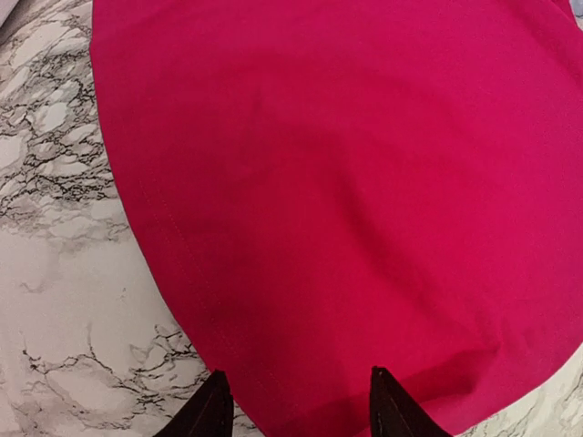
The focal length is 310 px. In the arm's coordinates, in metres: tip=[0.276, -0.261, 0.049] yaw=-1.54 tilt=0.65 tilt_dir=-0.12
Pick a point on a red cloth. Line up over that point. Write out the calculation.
Red cloth: at (349, 177)
Spot straight below the gripper: (291, 359)
Offset right in the image ~ 0.031 m
Offset up in the image ~ 0.087 m
Image right, in the arm's axes = (cos(yaw), sin(yaw)) = (cos(-1.54), sin(-1.54)) = (0.031, -1.000)
Image up, in the arm's axes = (-sin(yaw), cos(yaw)) = (1.000, 0.031)
Move = offset right * image right + offset up * image up = 0.031 * (0.031, -1.000) + 0.087 * (1.000, 0.031) = (0.088, -0.028) m
Goal = tip + move = (0.276, -0.261) + (0.088, -0.028) = (0.364, -0.289) m
Distance to move = sqrt(0.088**2 + (-0.028)**2) = 0.092 m
Lined up already (within 0.02 m)? 0.092 >= 0.02, so no
